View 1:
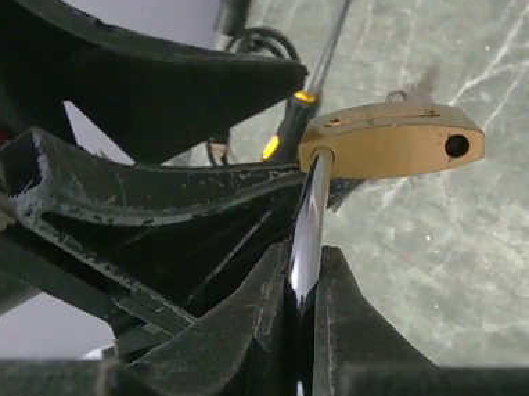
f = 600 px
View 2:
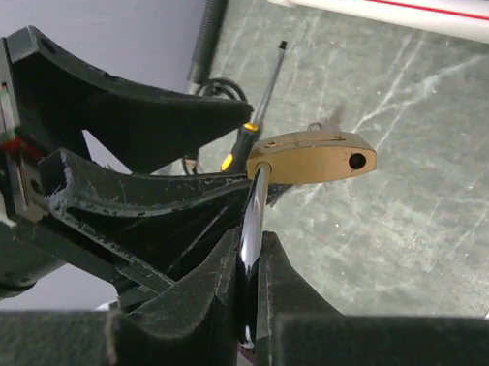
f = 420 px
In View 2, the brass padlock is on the right.
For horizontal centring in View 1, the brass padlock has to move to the left.
